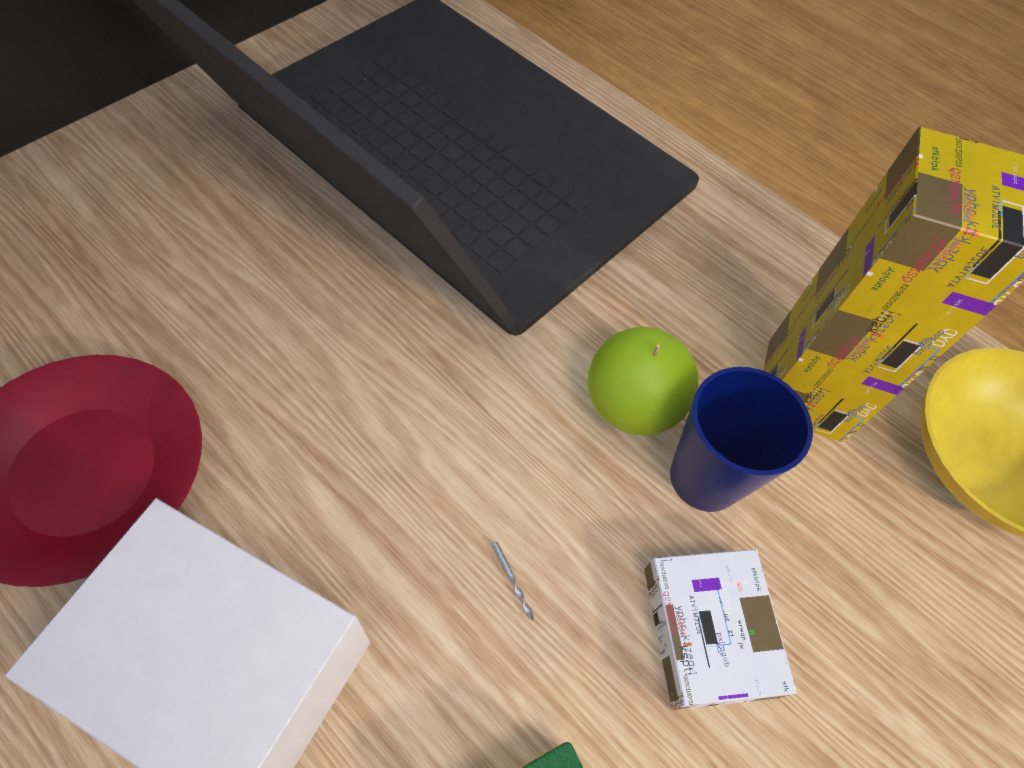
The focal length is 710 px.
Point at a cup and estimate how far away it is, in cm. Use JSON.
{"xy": [741, 433], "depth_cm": 48.5}
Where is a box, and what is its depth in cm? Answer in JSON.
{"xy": [904, 279], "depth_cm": 38.2}
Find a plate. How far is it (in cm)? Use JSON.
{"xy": [87, 462], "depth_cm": 47.3}
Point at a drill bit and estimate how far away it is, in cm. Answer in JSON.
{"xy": [512, 578], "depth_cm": 45.5}
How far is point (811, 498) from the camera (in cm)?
50.1
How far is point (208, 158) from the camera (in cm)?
62.1
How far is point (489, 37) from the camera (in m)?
0.71
